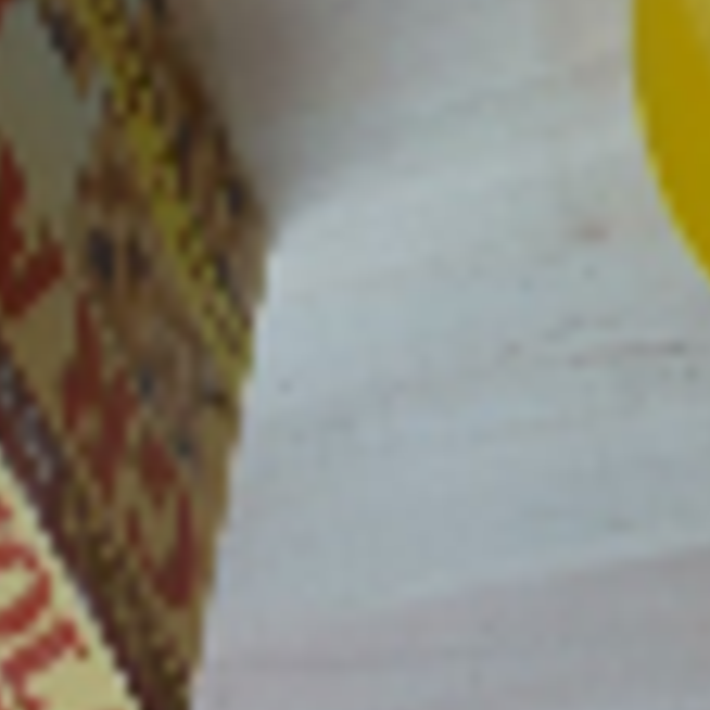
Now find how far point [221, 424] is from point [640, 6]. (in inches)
4.1 inches.
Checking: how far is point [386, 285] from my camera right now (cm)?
37.2 centimeters.
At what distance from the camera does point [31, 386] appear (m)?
0.254 meters.
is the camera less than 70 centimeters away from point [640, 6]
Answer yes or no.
Yes.
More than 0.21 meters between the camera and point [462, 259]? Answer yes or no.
Yes.
